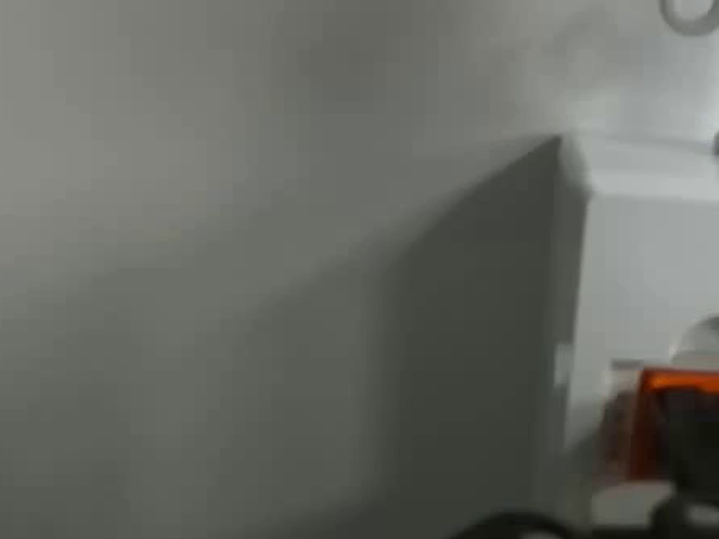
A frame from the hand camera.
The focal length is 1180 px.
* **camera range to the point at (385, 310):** 21.0 centimetres
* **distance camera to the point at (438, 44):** 19.6 centimetres
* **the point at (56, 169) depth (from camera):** 21.1 centimetres
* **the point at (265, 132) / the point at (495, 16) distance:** 4.3 centimetres
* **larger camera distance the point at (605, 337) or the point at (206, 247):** the point at (206, 247)
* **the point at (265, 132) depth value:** 20.4 centimetres
